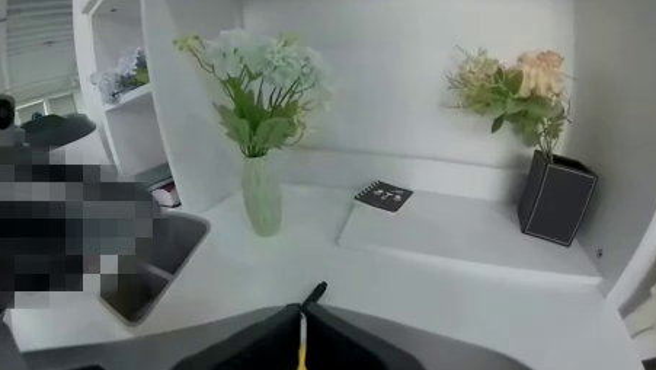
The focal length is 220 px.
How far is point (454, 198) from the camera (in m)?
0.37
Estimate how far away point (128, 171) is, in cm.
49.3
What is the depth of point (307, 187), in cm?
50.9
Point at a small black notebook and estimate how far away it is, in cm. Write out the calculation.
Pixel: (387, 195)
Endpoints: (361, 189), (405, 203)
Size in pixels = √((405 - 361)² + (203 - 189)²) = 46 px
True size ≈ 8.5 cm
Distance = focal length · true size / size in pixels = 220 · 8.5 / 46 = 40.7 cm
